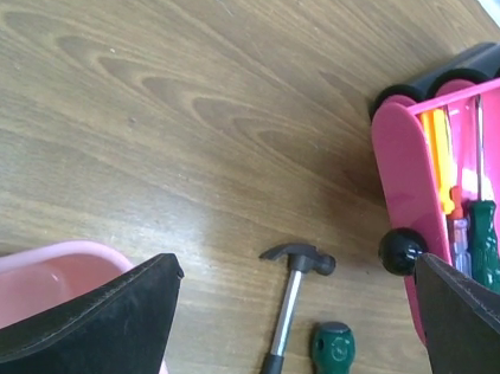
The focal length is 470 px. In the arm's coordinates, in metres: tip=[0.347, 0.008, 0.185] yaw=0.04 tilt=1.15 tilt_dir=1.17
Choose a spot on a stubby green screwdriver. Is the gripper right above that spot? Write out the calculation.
Stubby green screwdriver: pixel (332, 353)
Going straight down, the gripper lands at: (105, 259)
Error right in the picture ≈ 0.165 m
Error up in the picture ≈ -0.074 m
Picture right, in the arm's axes = (cos(yaw), sin(yaw)) = (cos(0.04), sin(0.04)) = (0.999, 0.040)
Picture up, in the arm's axes = (-sin(yaw), cos(yaw)) = (-0.040, 0.999)
Move = error right × picture right + error up × picture up = 0.165 × (0.999, 0.040) + (-0.074) × (-0.040, 0.999) = (0.168, -0.067) m
Target = tip + move = (0.347, 0.008) + (0.168, -0.067) = (0.515, -0.059) m
Distance to move = √(0.168² + (-0.067)²) = 0.181 m
Lined up (within 0.02 m)? 0.181 ≥ 0.02, so no
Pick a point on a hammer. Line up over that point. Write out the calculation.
Hammer: pixel (303, 258)
Going straight down, the gripper lands at: (105, 259)
Error right in the picture ≈ 0.142 m
Error up in the picture ≈ -0.001 m
Picture right, in the arm's axes = (cos(yaw), sin(yaw)) = (cos(0.04), sin(0.04)) = (0.999, 0.040)
Picture up, in the arm's axes = (-sin(yaw), cos(yaw)) = (-0.040, 0.999)
Move = error right × picture right + error up × picture up = 0.142 × (0.999, 0.040) + (-0.001) × (-0.040, 0.999) = (0.142, 0.005) m
Target = tip + move = (0.347, 0.008) + (0.142, 0.005) = (0.489, 0.013) m
Distance to move = √(0.142² + 0.005²) = 0.142 m
Already lined up (within 0.02 m)? 0.142 ≥ 0.02, so no
